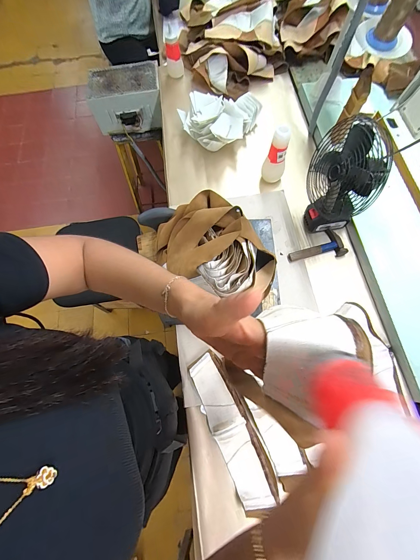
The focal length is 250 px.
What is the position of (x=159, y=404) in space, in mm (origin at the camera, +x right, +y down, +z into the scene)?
(-88, 217, 436)

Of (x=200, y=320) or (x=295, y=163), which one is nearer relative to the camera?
(x=200, y=320)

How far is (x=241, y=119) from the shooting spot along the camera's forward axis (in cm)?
81.0

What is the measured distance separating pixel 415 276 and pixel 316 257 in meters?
0.26

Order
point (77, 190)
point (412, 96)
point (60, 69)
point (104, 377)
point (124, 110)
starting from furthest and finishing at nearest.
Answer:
point (60, 69) > point (77, 190) > point (124, 110) > point (412, 96) > point (104, 377)

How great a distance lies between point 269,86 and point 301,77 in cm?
14.4

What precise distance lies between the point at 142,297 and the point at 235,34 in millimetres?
1185

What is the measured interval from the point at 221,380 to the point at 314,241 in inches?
18.97

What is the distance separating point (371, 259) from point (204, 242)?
467 millimetres

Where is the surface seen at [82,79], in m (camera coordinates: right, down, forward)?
(-1.049, -1.649, 2.055)

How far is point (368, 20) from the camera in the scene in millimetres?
586

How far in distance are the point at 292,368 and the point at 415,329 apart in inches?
24.52

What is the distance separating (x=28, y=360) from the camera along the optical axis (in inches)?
7.82

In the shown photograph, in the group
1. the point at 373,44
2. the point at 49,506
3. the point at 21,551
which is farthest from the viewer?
the point at 373,44

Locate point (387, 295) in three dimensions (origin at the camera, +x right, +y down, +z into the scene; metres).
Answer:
(0.476, 0.041, 0.671)

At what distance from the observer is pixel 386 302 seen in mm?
667

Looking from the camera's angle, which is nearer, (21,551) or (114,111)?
(21,551)

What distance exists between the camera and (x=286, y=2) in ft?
3.36

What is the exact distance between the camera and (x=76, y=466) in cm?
20.1

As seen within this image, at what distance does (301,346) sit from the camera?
19.7 centimetres

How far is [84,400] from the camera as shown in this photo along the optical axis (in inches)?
8.92

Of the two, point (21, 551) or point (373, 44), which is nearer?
point (21, 551)

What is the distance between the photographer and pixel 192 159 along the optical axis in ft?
2.81
